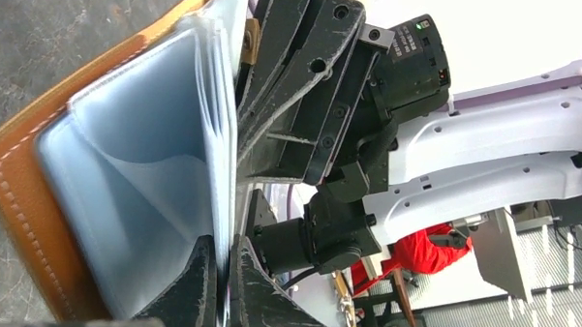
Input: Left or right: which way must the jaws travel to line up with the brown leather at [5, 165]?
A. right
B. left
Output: B
